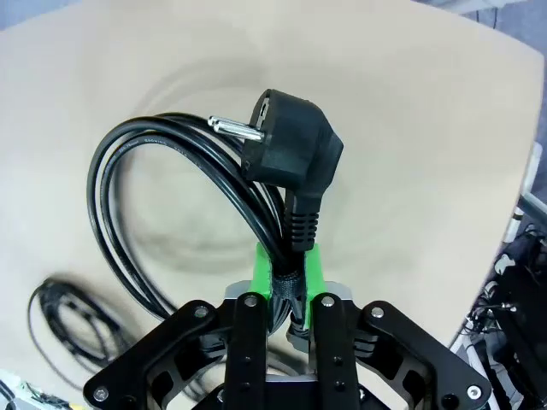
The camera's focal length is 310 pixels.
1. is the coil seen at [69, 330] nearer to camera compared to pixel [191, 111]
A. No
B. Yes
A
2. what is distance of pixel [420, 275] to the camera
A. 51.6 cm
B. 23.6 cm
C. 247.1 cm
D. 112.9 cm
B
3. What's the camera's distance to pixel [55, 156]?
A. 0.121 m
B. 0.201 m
B
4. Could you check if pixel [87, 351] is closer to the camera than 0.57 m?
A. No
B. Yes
B
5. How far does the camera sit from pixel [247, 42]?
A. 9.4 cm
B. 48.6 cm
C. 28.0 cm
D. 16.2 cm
D
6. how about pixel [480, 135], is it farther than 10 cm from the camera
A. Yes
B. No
A
